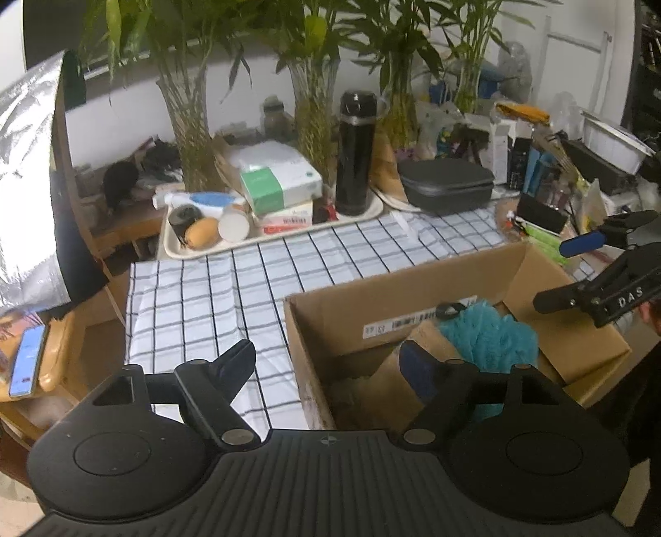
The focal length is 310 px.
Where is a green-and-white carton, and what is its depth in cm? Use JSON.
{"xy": [281, 186], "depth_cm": 51.9}
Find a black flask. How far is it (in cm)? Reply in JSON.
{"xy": [355, 153], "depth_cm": 51.6}
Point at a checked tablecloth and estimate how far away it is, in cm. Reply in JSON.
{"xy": [198, 289], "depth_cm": 45.0}
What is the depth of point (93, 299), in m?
0.51
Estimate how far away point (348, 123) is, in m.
0.48
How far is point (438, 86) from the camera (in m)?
1.05
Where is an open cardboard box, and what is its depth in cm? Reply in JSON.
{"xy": [393, 298], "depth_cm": 25.1}
